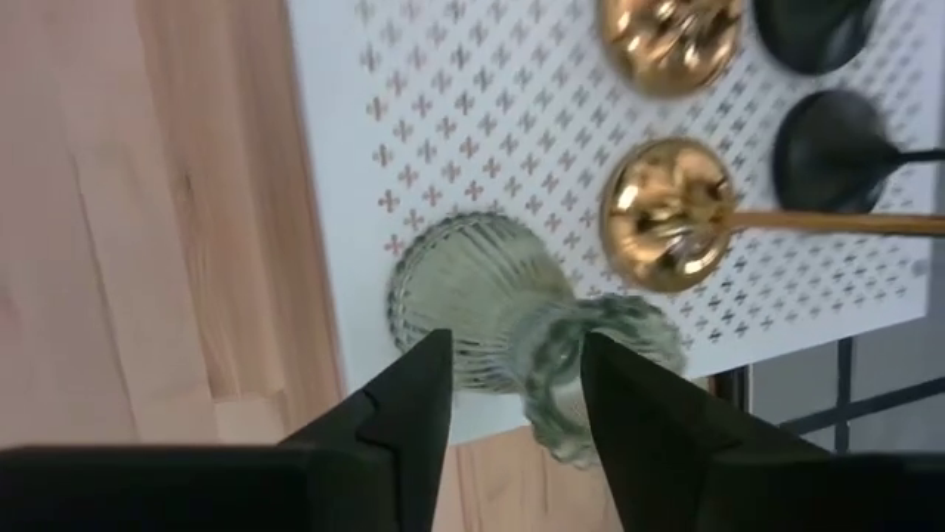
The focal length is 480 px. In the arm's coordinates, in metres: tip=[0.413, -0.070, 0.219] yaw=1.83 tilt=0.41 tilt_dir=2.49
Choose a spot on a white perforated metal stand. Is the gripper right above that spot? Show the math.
White perforated metal stand: pixel (442, 163)
Going straight down, the gripper lands at: (456, 308)
Gap right in the picture ≈ 0.003 m
Gap up in the picture ≈ 0.049 m
Picture right, in the arm's axes = (cos(yaw), sin(yaw)) = (cos(1.83), sin(1.83)) = (-0.256, 0.967)
Picture up, in the arm's axes = (-sin(yaw), cos(yaw)) = (-0.967, -0.256)
Move = gap right * picture right + gap up * picture up = 0.003 * (-0.256, 0.967) + 0.049 * (-0.967, -0.256) = (-0.048, -0.010) m
New position = tip + move = (0.413, -0.070) + (-0.048, -0.010) = (0.365, -0.080) m
Distance to move = sqrt((-0.048)^2 + (-0.010)^2) = 0.049 m
Lined up (within 0.02 m)? 0.049 >= 0.02, so no
